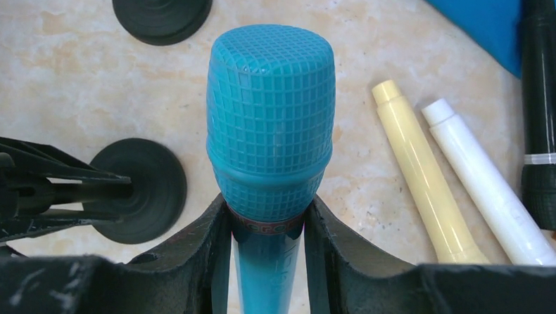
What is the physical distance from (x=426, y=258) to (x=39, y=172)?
0.34 meters

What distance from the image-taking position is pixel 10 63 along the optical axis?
13.88 inches

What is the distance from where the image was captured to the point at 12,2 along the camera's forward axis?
0.36 meters

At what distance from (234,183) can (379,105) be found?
242 millimetres

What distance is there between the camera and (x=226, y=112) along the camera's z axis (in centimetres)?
8.7

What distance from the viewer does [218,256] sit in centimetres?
9.1

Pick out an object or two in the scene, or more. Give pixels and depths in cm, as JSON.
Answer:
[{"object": "light blue microphone", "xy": [269, 119], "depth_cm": 8.5}, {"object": "cream mic", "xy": [421, 175], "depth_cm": 28.4}]

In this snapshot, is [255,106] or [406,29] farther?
[406,29]

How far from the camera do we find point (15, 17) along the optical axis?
14.04 inches

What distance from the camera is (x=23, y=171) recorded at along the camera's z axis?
19.2 cm

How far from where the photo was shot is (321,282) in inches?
3.42

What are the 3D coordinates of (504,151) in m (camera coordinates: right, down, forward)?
(0.233, -0.006, 0.308)

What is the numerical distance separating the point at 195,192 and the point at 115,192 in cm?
7.6

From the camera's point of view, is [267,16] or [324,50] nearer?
[324,50]

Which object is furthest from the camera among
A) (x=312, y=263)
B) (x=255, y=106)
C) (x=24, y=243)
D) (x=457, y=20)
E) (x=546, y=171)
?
(x=24, y=243)

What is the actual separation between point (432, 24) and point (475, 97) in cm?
9.1

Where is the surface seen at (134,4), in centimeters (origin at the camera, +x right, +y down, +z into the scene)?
(-15.7, -16.7, 33.0)

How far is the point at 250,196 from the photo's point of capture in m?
0.10
